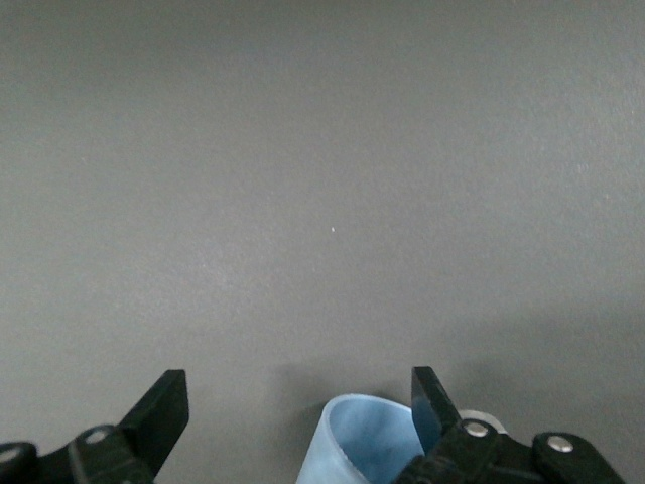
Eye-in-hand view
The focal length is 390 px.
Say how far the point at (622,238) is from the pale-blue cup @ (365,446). The segment joining the point at (622,238) and the pale-blue cup @ (365,446) has a length of 5.6 inches.
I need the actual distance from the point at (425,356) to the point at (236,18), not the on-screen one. The distance of the point at (425,356) from the point at (236,18) is about 8.3 inches.
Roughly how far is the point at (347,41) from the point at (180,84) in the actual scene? A string stretched from the point at (347,41) to the point at (180,84) would measure 3.9 inches.
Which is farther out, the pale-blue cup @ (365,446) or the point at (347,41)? Comparing the point at (347,41) and the pale-blue cup @ (365,446), the more distant object is the point at (347,41).
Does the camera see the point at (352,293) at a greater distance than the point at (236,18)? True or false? False
